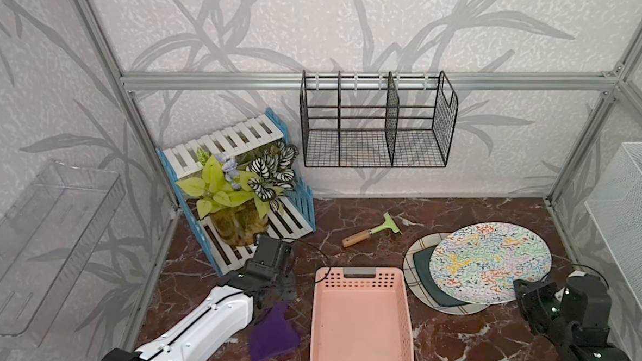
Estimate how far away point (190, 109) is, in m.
1.036
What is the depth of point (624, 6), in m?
0.852
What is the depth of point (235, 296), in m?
0.597
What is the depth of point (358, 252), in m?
1.094
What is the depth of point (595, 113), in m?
1.033
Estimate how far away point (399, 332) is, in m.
0.941
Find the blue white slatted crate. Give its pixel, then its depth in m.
(176, 159), 0.927 m
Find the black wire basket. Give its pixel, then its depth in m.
(346, 120), 1.070 m
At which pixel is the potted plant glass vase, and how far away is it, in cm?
(236, 193), 93.2 cm
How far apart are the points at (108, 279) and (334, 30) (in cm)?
78.0
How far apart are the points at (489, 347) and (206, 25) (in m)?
0.964
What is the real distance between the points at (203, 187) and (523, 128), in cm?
85.0
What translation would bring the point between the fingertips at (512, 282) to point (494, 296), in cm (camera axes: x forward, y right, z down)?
-1.5, -4.3, 2.7
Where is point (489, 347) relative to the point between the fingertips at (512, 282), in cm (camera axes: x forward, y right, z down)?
10.4, -1.1, 16.4
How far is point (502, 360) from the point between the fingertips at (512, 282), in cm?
21.0
